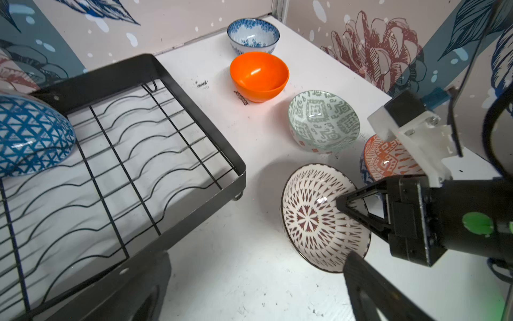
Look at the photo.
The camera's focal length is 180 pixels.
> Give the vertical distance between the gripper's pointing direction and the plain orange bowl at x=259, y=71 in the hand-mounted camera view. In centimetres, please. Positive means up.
+6.6
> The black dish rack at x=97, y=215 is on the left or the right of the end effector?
left
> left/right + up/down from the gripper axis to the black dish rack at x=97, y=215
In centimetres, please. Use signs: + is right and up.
(-21.1, -8.6)
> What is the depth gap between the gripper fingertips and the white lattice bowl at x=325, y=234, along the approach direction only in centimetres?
10.9
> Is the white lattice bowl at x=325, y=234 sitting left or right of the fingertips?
right
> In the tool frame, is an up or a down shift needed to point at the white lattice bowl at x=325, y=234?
down
